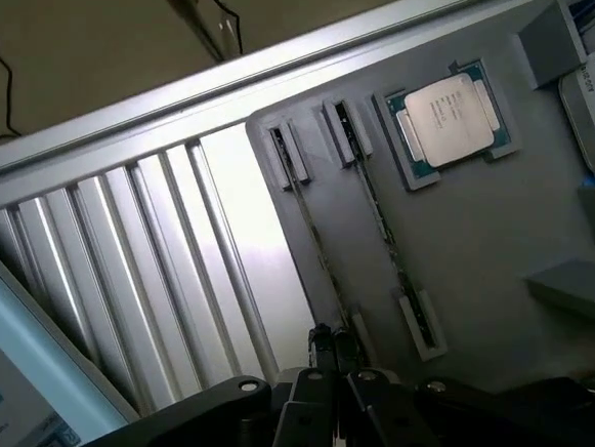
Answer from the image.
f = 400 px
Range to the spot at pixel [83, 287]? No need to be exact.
The camera is 0.24 m from the spot at pixel [83, 287].
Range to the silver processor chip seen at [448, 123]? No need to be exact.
The camera is 0.21 m from the silver processor chip seen at [448, 123].
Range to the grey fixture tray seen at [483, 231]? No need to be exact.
The camera is 0.22 m from the grey fixture tray seen at [483, 231].
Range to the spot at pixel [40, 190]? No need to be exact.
The camera is 0.24 m from the spot at pixel [40, 190].
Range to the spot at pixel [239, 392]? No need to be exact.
The camera is 0.10 m from the spot at pixel [239, 392].
